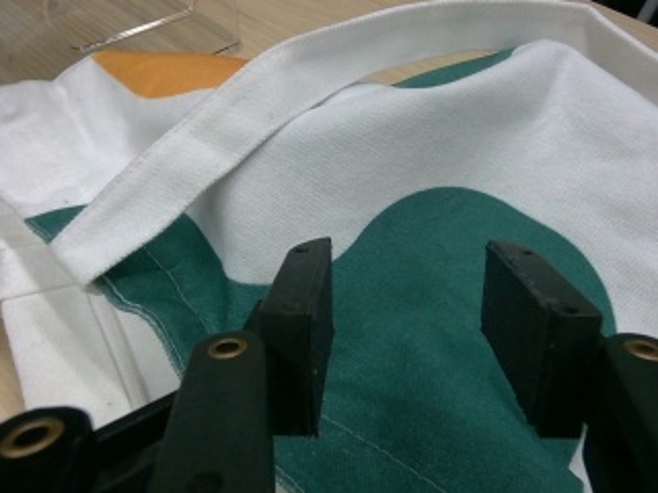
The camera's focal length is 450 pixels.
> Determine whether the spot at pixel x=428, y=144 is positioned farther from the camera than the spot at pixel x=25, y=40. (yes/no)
No
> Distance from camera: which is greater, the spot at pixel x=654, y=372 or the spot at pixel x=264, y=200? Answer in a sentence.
The spot at pixel x=264, y=200 is farther.
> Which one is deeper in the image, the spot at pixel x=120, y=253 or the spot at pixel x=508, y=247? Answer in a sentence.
The spot at pixel x=120, y=253 is deeper.
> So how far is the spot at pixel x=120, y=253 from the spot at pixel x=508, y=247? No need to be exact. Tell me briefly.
Somewhere around 12 centimeters.
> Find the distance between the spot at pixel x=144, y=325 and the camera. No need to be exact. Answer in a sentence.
It's about 18 centimeters away.
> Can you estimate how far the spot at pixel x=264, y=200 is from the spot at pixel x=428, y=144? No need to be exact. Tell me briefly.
Estimated: 6 centimeters.
